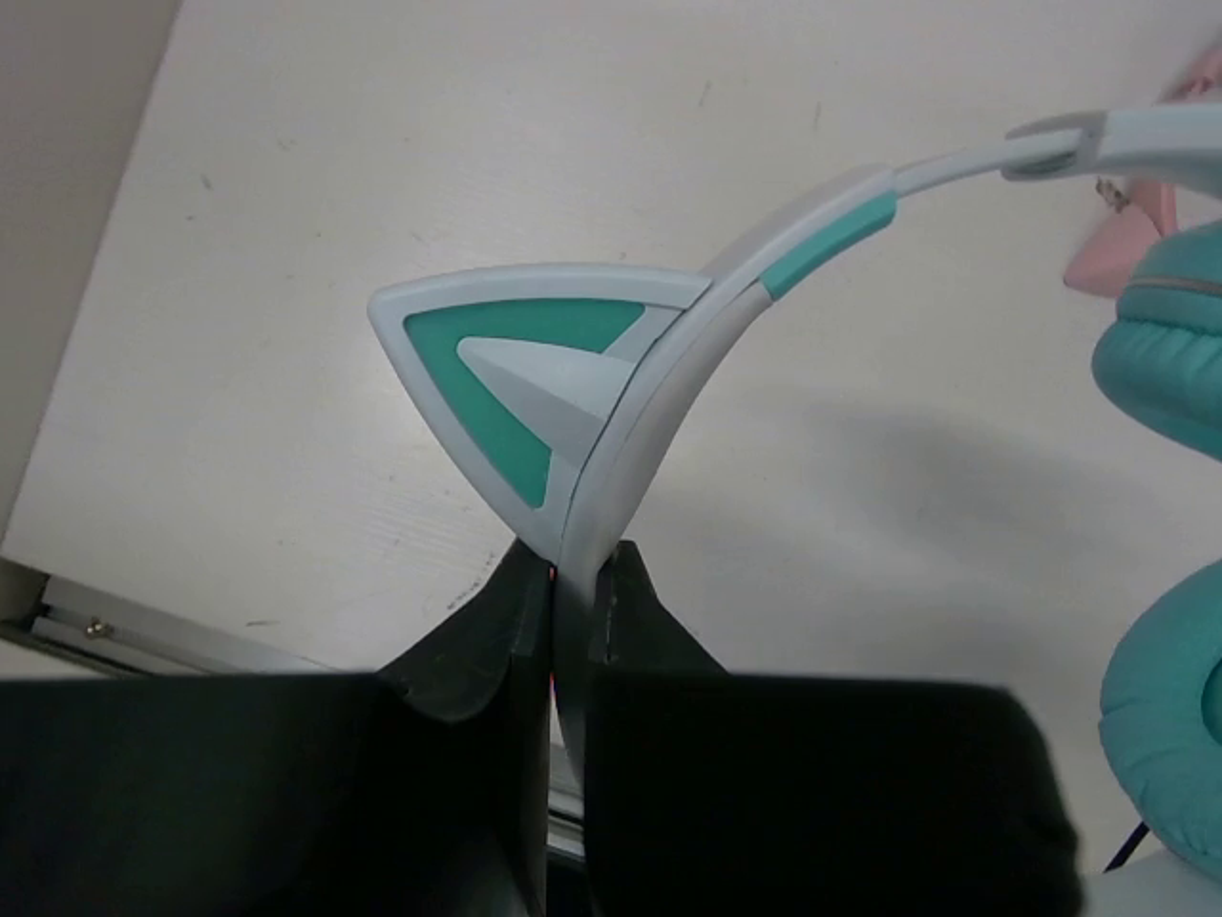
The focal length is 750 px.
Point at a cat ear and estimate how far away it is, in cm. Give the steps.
Position in the image: (516, 362)
Endpoints: (389, 287), (611, 410)
Size in the image = sqrt((611 - 389)**2 + (410 - 287)**2) = 254 px
Real size ~ 3.9 cm
Depth = focal length * real size / size in the image = 750 * 3.9 / 254 = 11.5 cm
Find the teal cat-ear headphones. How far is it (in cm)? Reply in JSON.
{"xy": [554, 377], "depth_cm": 11.6}
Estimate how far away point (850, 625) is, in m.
0.41
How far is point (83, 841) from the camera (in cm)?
2.9
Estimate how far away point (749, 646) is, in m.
0.41
